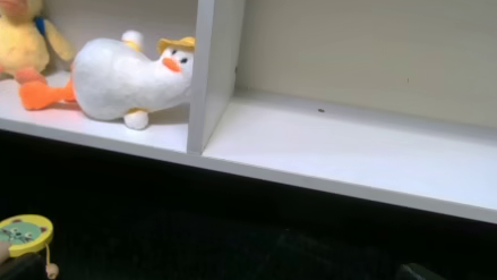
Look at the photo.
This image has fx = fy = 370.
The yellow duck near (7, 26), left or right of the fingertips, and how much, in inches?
left: 10.2
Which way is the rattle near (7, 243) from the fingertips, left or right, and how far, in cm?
left: 18.0
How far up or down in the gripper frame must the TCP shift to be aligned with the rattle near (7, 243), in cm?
down: 13.5
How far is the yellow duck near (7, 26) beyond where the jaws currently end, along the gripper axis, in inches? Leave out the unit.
14.4
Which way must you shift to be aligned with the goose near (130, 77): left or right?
left
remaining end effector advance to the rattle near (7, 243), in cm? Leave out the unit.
15.1
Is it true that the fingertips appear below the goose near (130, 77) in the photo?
yes
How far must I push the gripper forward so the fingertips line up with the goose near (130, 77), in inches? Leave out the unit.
9.8
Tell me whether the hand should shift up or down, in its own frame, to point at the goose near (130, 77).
down
